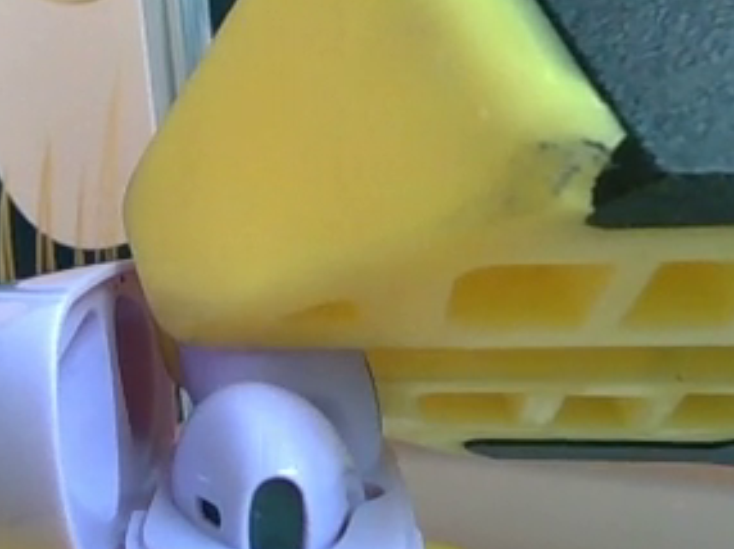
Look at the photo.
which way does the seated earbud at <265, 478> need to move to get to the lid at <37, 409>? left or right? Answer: left
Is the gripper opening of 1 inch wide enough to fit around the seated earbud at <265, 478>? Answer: Yes
